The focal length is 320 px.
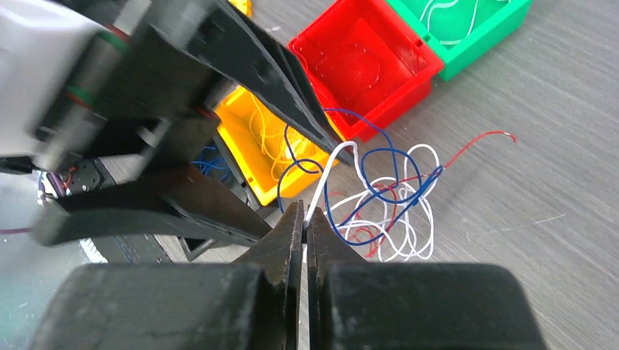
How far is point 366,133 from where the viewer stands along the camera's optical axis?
37.1 cm

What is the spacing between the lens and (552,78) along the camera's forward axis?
0.341 m

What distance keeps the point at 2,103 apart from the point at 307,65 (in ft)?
1.204

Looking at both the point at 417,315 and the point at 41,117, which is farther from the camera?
the point at 41,117

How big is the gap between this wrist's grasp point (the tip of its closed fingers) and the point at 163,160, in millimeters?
86

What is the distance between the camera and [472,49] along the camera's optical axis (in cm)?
33.0

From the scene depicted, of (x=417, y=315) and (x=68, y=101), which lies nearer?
(x=417, y=315)

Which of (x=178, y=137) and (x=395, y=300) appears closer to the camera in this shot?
(x=395, y=300)

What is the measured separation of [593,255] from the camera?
31.0 centimetres

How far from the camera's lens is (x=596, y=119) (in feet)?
1.057

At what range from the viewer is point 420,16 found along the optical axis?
15.70 inches

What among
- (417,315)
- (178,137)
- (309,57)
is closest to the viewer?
(417,315)

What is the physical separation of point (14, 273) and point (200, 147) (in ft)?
2.265

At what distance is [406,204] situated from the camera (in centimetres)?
37.6

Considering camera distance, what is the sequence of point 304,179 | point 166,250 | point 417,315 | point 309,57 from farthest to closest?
1. point 166,250
2. point 309,57
3. point 304,179
4. point 417,315

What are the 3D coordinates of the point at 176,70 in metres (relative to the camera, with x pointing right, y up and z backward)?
(-0.056, 0.044, -0.131)

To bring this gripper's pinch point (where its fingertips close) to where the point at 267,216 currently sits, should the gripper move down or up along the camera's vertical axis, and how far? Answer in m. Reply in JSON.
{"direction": "down", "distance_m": 0.038}

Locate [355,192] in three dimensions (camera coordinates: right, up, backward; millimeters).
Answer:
(56, -21, -403)

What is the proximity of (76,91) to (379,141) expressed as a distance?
334 mm

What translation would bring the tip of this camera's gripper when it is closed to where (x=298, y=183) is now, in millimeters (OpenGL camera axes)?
(-11, 8, -219)

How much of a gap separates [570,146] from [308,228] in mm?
351

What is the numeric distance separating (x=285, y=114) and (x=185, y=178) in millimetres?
83

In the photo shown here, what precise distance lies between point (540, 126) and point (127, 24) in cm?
38.9

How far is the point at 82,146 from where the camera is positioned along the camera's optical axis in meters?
0.129

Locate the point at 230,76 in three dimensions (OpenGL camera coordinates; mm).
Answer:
(-33, 40, -126)

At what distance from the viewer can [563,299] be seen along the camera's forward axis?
1.027ft

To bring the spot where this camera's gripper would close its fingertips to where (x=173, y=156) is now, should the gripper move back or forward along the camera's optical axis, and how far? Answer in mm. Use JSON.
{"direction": "forward", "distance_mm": 30}
